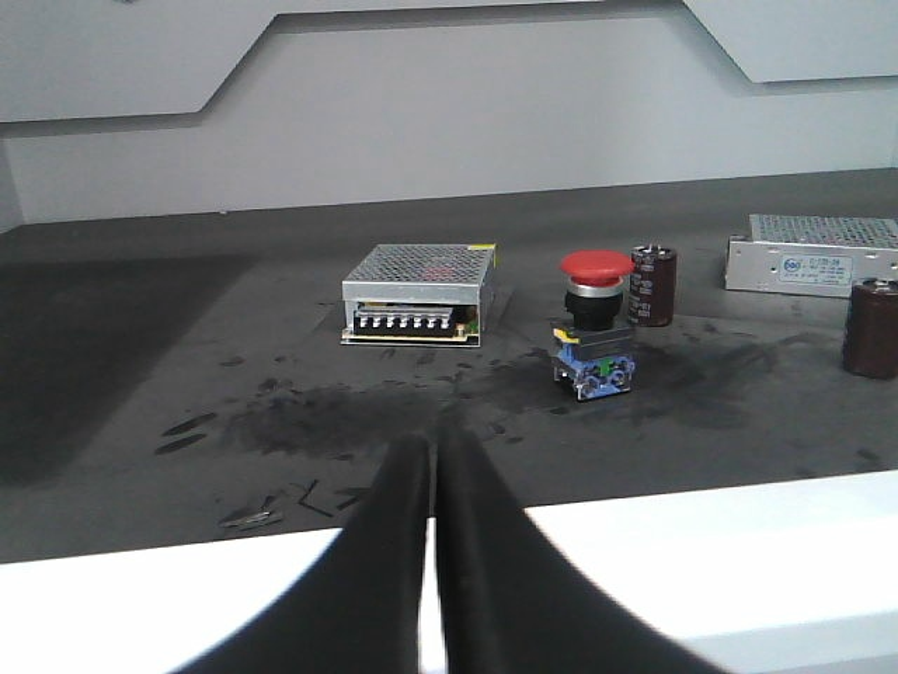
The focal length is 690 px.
After giving the photo a quarter turn to the left, is the gripper above or below the red mushroom-capped push-button switch? below
A hand reaching in from which edge of the photo is less likely to knock the red mushroom-capped push-button switch, left or right? left
